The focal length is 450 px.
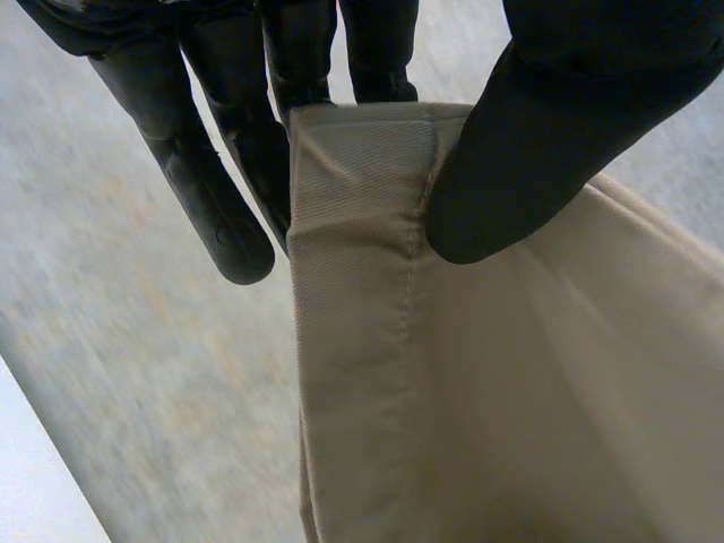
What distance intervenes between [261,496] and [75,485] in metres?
0.266

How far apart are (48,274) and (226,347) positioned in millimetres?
294

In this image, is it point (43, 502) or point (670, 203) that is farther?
point (670, 203)

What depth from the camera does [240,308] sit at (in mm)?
720

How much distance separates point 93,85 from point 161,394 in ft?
1.678

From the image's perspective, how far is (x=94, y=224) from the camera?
697 millimetres

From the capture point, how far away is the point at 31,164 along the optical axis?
0.690m

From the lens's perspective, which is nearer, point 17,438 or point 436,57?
point 17,438

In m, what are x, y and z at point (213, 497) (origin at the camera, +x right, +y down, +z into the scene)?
(-0.229, 0.340, 0.674)

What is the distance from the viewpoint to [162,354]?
69.1 centimetres

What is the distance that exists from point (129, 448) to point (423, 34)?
86.4cm

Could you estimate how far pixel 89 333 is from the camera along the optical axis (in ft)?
2.223

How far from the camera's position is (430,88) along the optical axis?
0.817m

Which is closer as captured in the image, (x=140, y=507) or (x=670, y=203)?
(x=140, y=507)

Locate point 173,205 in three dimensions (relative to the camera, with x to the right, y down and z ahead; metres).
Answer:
(-0.308, -0.114, 0.720)

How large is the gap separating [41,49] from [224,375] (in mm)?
601

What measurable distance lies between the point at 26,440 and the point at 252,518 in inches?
13.28

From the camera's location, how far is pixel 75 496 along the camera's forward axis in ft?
2.052

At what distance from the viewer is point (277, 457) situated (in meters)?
0.698

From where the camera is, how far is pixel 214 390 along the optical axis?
696 mm

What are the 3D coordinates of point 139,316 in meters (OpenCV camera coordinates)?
(-0.350, 0.064, 0.693)
